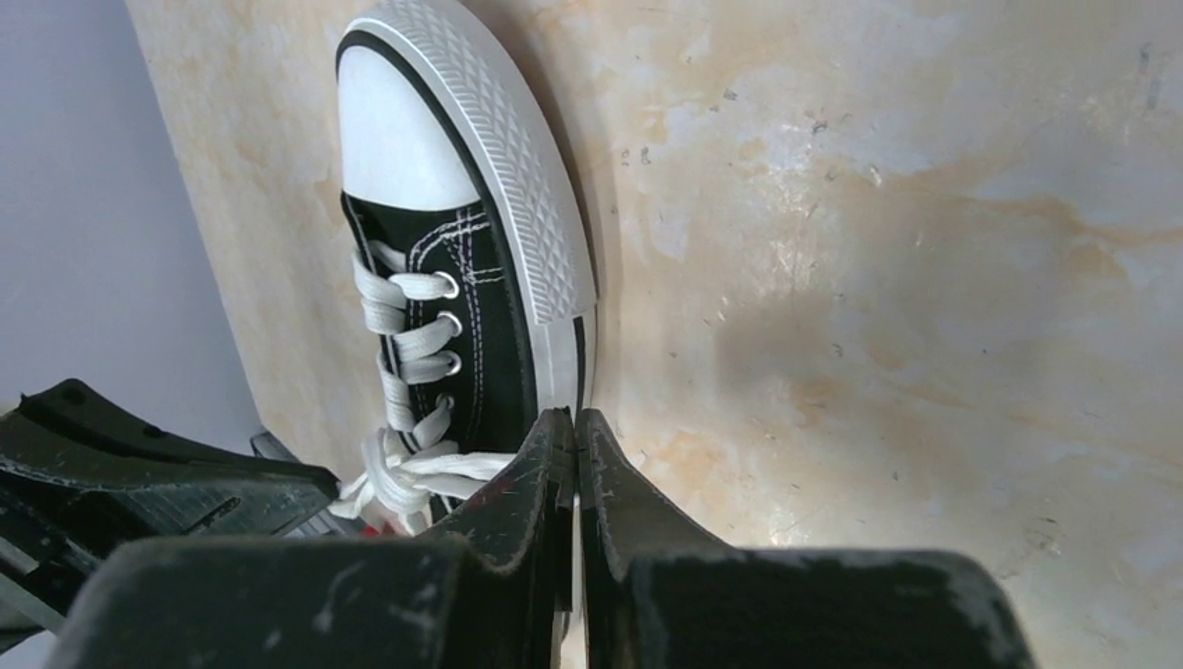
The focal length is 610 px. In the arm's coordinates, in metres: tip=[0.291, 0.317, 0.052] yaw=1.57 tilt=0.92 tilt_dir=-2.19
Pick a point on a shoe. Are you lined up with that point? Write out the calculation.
Shoe: at (458, 198)
Spot straight below the gripper: (671, 377)
Offset right in the image ≈ -0.047 m
Offset up in the image ≈ 0.048 m
Image right, in the arm's axes = (cos(yaw), sin(yaw)) = (cos(1.57), sin(1.57)) = (0.001, 1.000)
Image up, in the arm's axes = (-sin(yaw), cos(yaw)) = (-1.000, 0.001)
Move = offset right × image right + offset up × image up = -0.047 × (0.001, 1.000) + 0.048 × (-1.000, 0.001) = (-0.048, -0.047) m
New position = tip + move = (0.291, 0.317) + (-0.048, -0.047) = (0.243, 0.270) m
Length of the move = √((-0.048)² + (-0.047)²) = 0.067 m
Lined up (within 0.02 m)? 0.067 ≥ 0.02, so no
